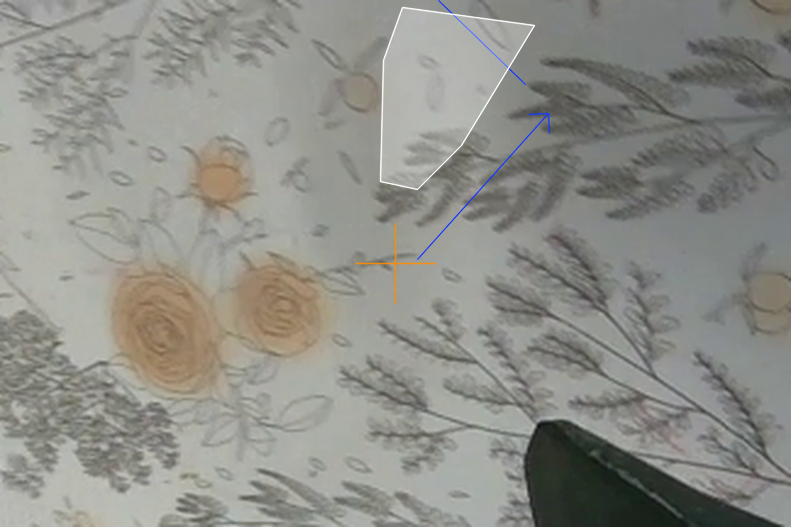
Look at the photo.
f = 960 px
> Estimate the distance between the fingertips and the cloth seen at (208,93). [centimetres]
12.6 centimeters
